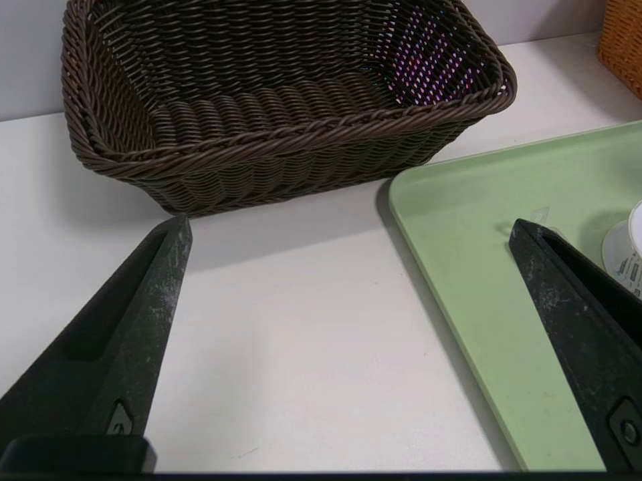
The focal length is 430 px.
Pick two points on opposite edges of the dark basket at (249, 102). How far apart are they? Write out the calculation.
True size ~ 28.4 cm
Edges: (65, 107), (506, 107)
Size in the image = 506 - 65 = 441 px
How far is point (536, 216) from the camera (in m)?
0.36
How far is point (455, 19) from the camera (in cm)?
34.1
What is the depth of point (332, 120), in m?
0.27
